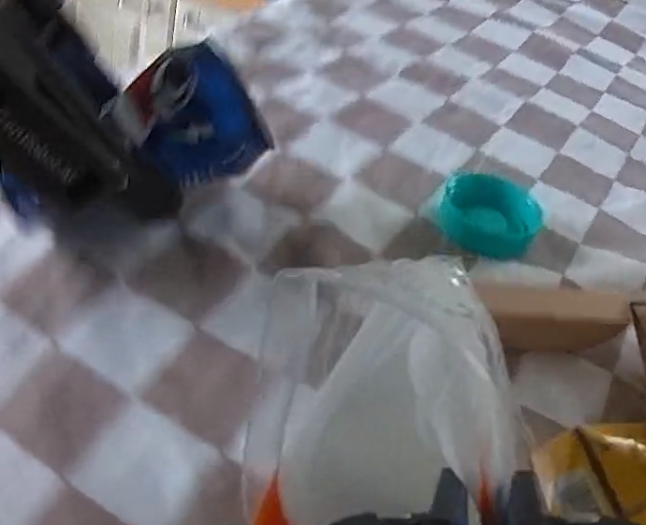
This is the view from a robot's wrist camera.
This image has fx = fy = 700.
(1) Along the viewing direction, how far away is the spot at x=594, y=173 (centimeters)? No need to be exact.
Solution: Roughly 39 centimeters from the viewpoint.
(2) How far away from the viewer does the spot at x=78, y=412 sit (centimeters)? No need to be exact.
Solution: The camera is 22 centimeters from the spot at x=78, y=412.
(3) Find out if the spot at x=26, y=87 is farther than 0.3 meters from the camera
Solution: no
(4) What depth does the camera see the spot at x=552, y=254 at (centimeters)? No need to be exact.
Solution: About 32 centimeters.
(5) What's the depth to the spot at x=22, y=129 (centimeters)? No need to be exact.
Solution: Approximately 15 centimeters.
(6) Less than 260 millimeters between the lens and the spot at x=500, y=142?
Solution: no
